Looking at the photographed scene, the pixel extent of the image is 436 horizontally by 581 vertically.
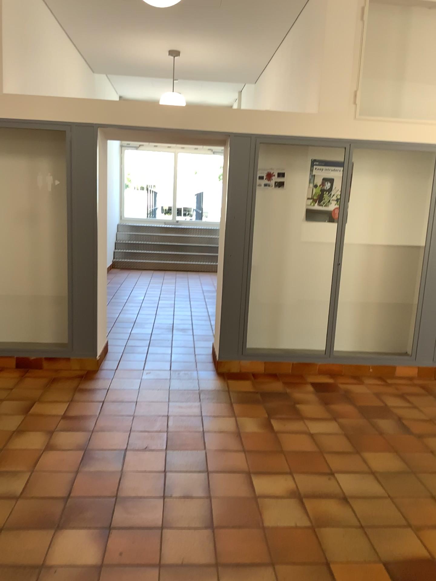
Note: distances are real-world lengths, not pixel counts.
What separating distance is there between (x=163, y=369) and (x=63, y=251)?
1487 millimetres

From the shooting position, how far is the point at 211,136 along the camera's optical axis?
4.35m

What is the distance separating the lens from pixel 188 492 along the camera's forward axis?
8.79ft

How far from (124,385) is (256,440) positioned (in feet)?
4.49

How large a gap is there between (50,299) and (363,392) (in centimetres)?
305

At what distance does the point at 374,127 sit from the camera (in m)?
4.33

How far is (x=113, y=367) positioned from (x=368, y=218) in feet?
9.44

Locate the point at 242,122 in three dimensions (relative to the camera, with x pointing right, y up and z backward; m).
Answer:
(0.23, 1.41, -4.23)

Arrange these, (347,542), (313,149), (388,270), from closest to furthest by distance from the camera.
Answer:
(347,542) → (313,149) → (388,270)

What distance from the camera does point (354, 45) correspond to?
414 centimetres

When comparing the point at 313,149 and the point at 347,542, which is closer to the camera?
the point at 347,542

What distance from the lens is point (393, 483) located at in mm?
2877

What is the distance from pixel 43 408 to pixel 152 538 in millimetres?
1681

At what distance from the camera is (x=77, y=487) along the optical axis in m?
2.67

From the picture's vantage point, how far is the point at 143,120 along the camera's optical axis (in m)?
4.17

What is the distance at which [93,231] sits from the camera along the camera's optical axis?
4215 millimetres

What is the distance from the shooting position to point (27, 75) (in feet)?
14.7

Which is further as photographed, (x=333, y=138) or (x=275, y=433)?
(x=333, y=138)

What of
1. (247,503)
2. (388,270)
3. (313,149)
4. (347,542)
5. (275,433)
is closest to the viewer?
(347,542)

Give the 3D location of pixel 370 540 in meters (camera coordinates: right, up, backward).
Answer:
(0.75, -1.26, -2.38)

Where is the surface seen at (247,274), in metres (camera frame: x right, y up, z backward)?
(0.29, 0.09, -4.64)

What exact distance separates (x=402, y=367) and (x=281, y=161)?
2365 mm

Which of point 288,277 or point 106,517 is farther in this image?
point 288,277
